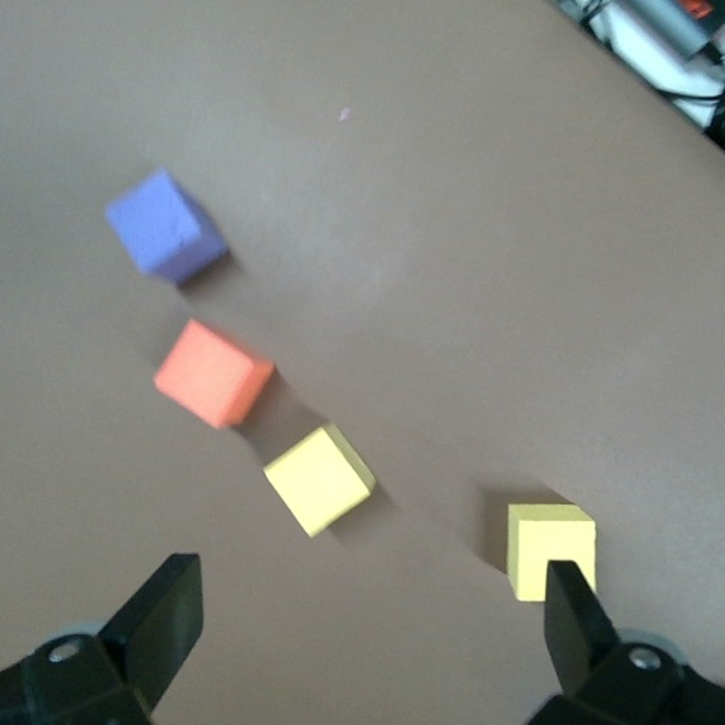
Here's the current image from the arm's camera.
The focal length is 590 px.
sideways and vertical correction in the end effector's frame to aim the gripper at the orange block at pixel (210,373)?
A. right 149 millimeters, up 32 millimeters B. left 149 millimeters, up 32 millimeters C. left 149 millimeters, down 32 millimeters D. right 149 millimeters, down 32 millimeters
B.

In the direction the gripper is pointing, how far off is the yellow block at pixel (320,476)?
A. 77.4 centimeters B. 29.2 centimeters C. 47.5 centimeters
B.

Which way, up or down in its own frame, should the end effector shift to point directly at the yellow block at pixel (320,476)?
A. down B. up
A.

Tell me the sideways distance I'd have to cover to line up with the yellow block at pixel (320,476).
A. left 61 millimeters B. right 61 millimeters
A.

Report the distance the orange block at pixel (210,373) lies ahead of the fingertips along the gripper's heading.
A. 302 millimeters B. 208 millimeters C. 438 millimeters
A.

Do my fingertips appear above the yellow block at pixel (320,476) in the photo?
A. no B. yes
A.

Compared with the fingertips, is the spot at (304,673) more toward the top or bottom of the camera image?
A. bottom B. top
A.

